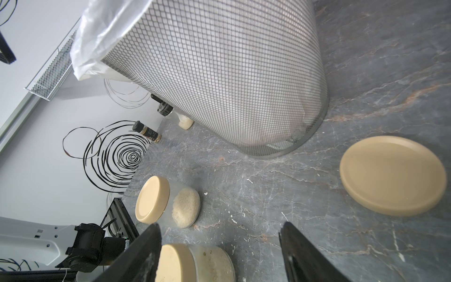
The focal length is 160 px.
To bring the jar seen at (168, 203) toward the tan lid seen at (392, 172), should the gripper drag it rightward in the image?
(1) no
(2) yes
2
A tight bounding box around the tan lid seen at (392, 172) must grow to also include the jar seen at (168, 203). Which side edge has to be pushed outward, the right or left one?
(1) left
(2) right
1
If a portrait-mode effect kept the foreground crisp and blurred the background, which of the tan lid seen at (392, 172) or the jar seen at (168, 203) would end up sharper?
(1) the tan lid
(2) the jar
1
